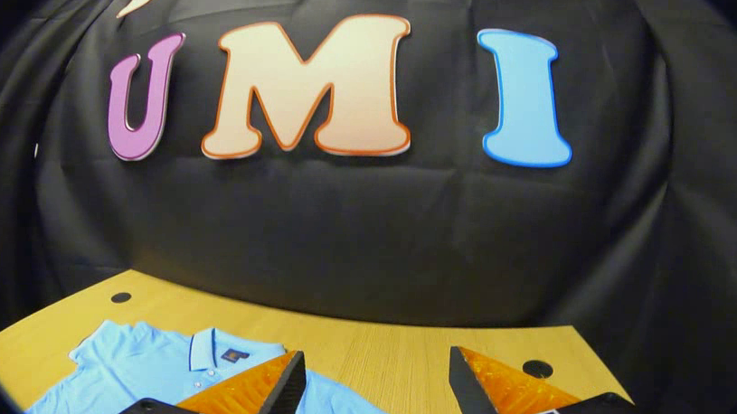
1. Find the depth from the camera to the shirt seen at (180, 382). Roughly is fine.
26 cm
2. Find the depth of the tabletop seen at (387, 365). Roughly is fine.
37 cm
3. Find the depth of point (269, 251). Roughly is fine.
50 cm
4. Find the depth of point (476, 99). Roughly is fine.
42 cm
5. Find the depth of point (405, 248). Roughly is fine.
46 cm
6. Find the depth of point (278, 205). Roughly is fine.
47 cm
